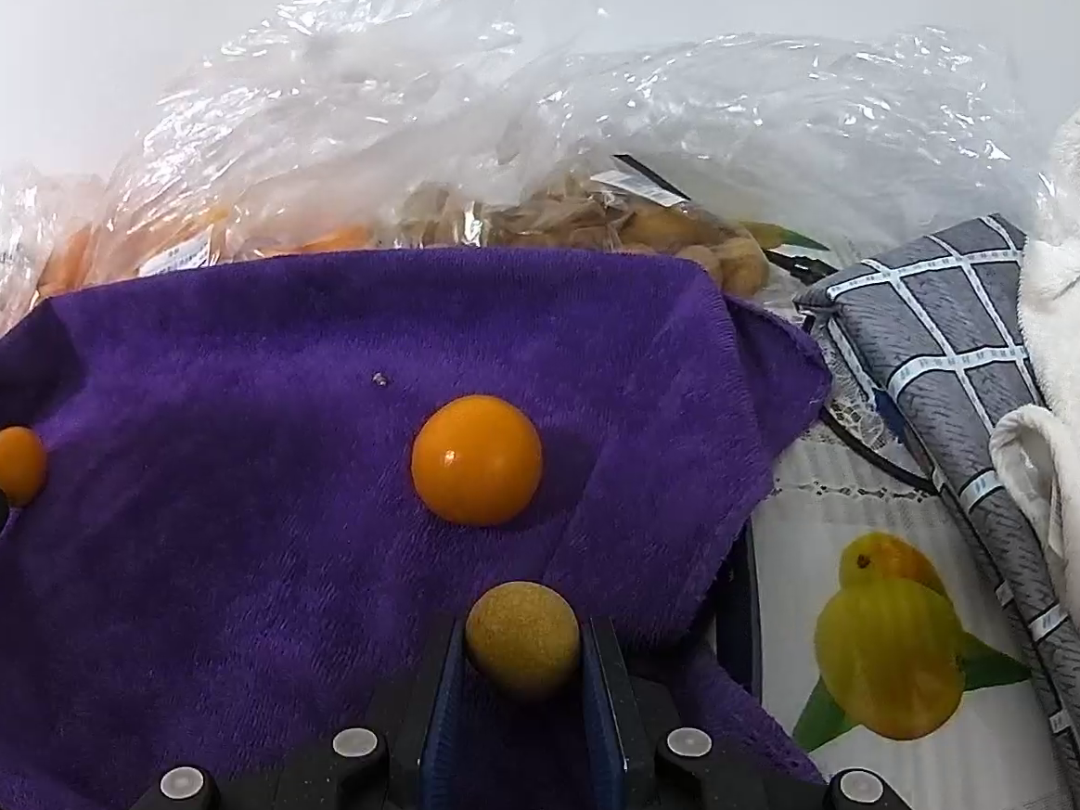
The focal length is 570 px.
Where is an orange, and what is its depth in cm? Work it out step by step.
Position in the image: (476, 457)
Opposite edges: (411, 460), (542, 460)
Apparent size = 542 - 411 = 131 px
Actual size: about 3.3 cm
Depth = focal length * actual size / apparent size = 570 * 3.3 / 131 = 14.4 cm
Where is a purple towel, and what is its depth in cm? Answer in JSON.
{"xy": [224, 562], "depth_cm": 15.1}
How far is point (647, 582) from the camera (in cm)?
12.1
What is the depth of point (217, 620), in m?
0.139
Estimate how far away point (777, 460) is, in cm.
17.0
